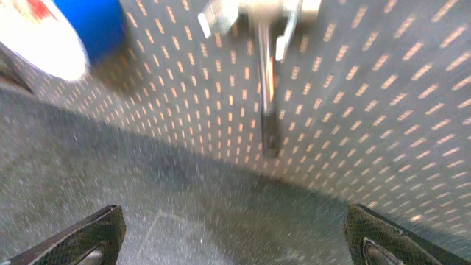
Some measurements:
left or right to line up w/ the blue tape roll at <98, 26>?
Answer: left
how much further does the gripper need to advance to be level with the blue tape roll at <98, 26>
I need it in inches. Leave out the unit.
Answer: 5
